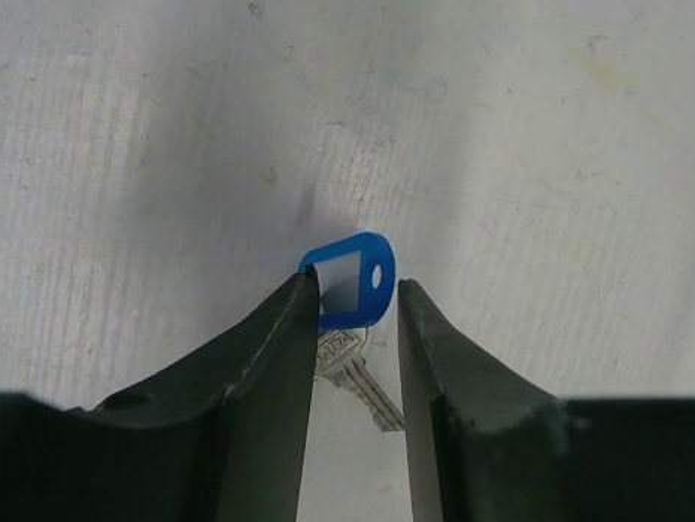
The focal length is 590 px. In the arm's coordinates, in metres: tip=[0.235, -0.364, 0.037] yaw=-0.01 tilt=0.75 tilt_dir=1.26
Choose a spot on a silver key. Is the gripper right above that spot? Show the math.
Silver key: at (339, 364)
Where the gripper would land: (354, 289)
Offset right in the picture ~ 0.001 m
Offset up in the picture ~ -0.031 m
Picture right, in the arm's axes = (cos(yaw), sin(yaw)) = (cos(-0.01), sin(-0.01)) = (1.000, -0.010)
Picture up, in the arm's axes = (-sin(yaw), cos(yaw)) = (0.010, 1.000)
Move = offset right * picture right + offset up * picture up = 0.001 * (1.000, -0.010) + (-0.031) * (0.010, 1.000) = (0.001, -0.031) m
New position = tip + move = (0.235, -0.364) + (0.001, -0.031) = (0.236, -0.395) m
Distance to move = sqrt(0.001**2 + (-0.031)**2) = 0.031 m
Lined up (within 0.02 m)? 0.031 >= 0.02, so no
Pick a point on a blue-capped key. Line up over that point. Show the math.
Blue-capped key: at (375, 266)
Where the gripper would land: (354, 289)
Offset right in the picture ~ 0.006 m
Offset up in the picture ~ 0.005 m
Picture right, in the arm's axes = (cos(yaw), sin(yaw)) = (cos(-0.01), sin(-0.01)) = (1.000, -0.010)
Picture up, in the arm's axes = (-sin(yaw), cos(yaw)) = (0.010, 1.000)
Move = offset right * picture right + offset up * picture up = 0.006 * (1.000, -0.010) + 0.005 * (0.010, 1.000) = (0.006, 0.005) m
New position = tip + move = (0.235, -0.364) + (0.006, 0.005) = (0.241, -0.359) m
Distance to move = sqrt(0.006**2 + 0.005**2) = 0.008 m
Already lined up (within 0.02 m)? 0.008 < 0.02, so yes
